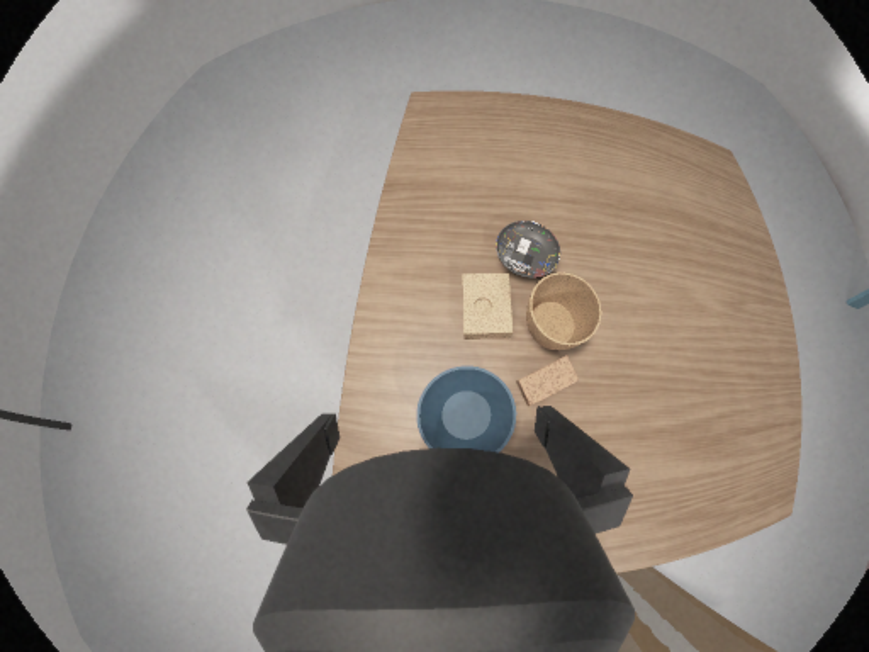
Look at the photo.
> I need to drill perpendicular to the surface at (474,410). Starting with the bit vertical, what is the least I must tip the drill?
0°
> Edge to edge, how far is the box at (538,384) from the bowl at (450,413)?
28 millimetres
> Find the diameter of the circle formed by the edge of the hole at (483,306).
22 millimetres
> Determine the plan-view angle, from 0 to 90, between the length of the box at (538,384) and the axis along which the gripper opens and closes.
21°
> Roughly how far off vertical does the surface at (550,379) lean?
90°
